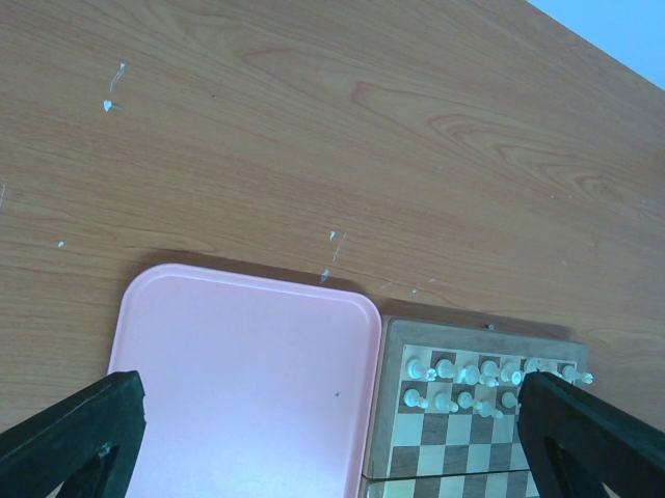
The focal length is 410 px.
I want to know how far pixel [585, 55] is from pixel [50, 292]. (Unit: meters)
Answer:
0.663 meters
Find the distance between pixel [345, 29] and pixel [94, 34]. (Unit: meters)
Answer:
0.214 meters
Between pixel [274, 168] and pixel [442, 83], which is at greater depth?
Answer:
pixel [442, 83]
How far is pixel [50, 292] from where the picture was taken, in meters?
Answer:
0.280 meters
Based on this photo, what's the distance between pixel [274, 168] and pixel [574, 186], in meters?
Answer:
0.401 meters
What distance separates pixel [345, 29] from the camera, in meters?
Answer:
0.383 meters
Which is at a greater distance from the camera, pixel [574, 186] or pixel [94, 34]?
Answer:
pixel [574, 186]
